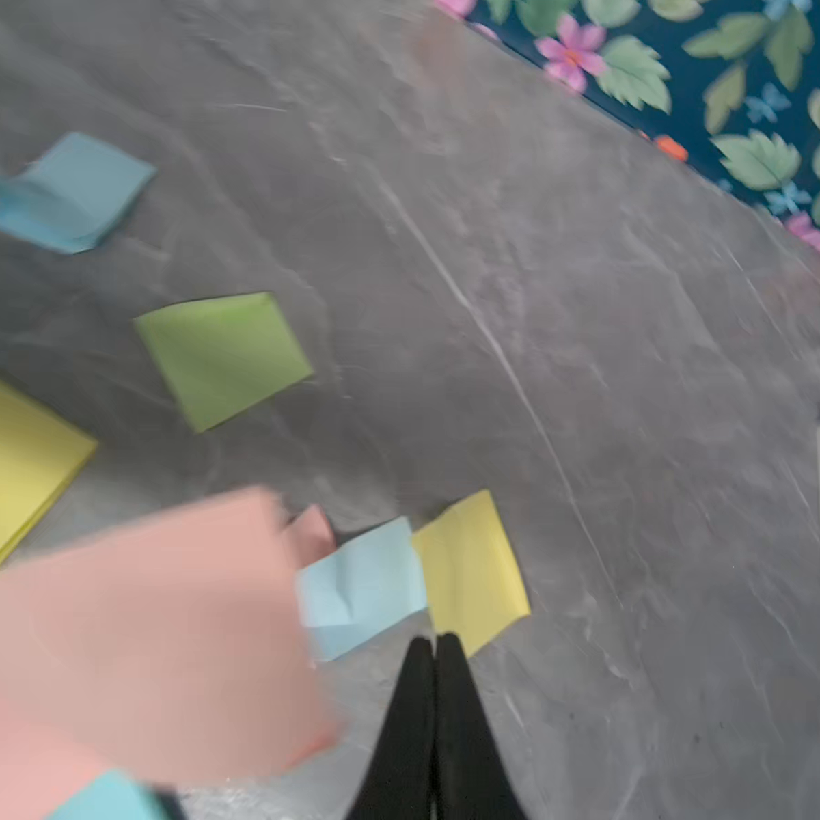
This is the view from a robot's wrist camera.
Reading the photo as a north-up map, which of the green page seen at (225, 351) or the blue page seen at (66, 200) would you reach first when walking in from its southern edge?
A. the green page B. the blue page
A

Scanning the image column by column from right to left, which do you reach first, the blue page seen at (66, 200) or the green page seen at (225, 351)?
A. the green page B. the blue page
A

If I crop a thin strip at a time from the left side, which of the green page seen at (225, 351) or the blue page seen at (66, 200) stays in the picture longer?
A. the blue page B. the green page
B

